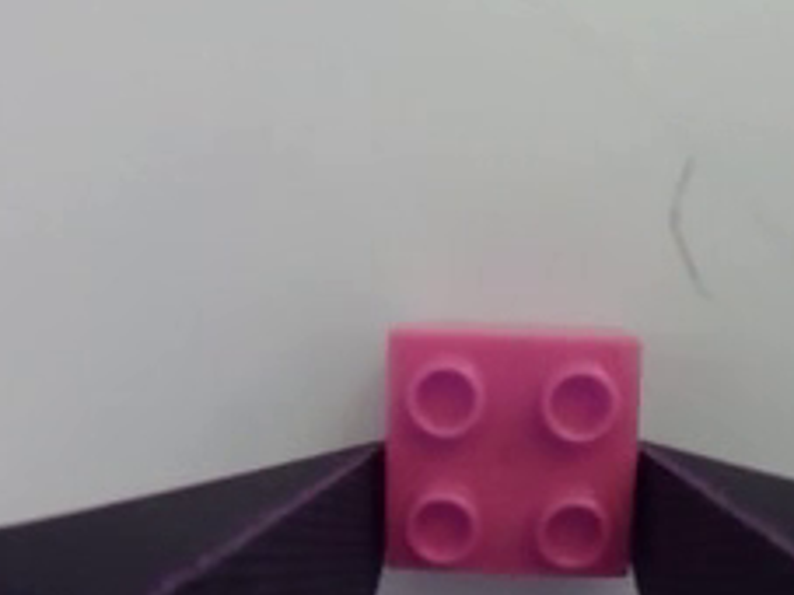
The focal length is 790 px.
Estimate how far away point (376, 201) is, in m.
0.116
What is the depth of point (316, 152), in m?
0.116
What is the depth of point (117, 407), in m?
0.116
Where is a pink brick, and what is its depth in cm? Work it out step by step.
Location: (512, 442)
Edges: (386, 446), (634, 454)
Apparent size = √((634 - 386)² + (454 - 446)²) = 248 px
Physical size ≈ 3.1 cm
Depth = focal length · physical size / apparent size = 790 · 3.1 / 248 = 9.9 cm
